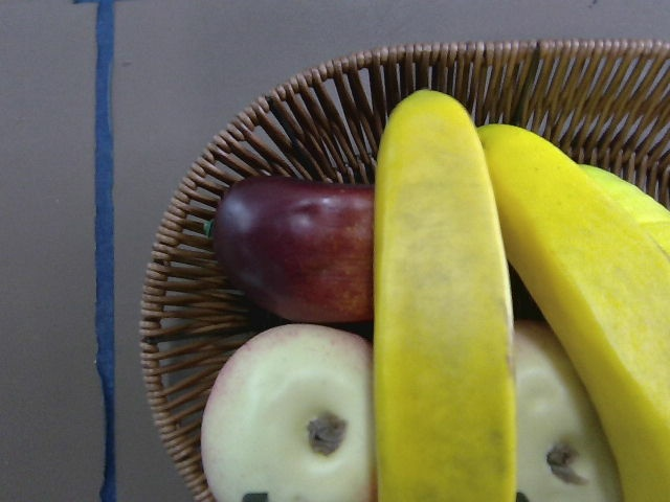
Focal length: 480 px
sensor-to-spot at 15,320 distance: 25.1 cm.
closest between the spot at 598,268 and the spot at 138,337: The spot at 598,268.
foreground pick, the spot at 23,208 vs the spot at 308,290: The spot at 308,290.
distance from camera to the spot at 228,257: 18.8 cm.
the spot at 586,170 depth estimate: 19.5 cm.
